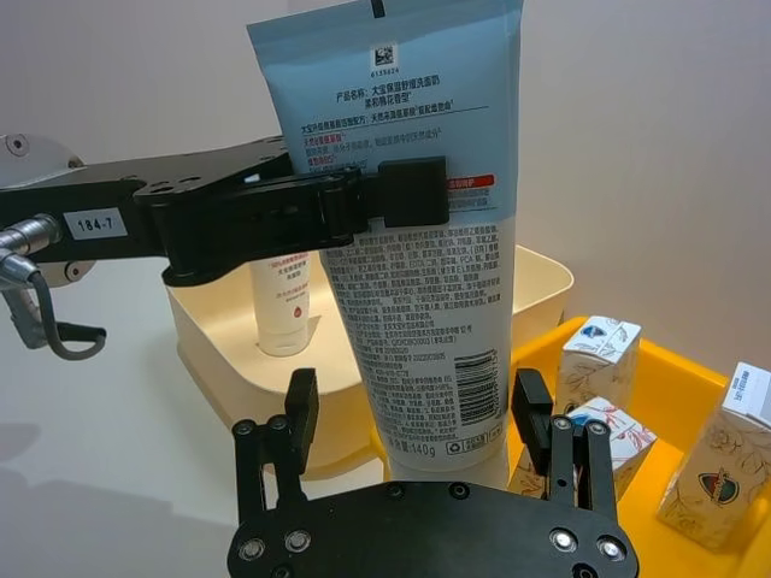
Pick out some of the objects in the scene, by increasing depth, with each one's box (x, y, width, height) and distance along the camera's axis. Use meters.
- small patterned box: [508, 397, 149, 103]; 0.230 m
- small patterned box: [659, 364, 112, 185]; 0.263 m
- small patterned box: [554, 317, 87, 97]; 0.291 m
- yellow plastic bin: [508, 318, 263, 260]; 0.357 m
- white bottle: [251, 253, 60, 103]; 0.415 m
- beige plastic bin: [169, 246, 404, 232]; 0.485 m

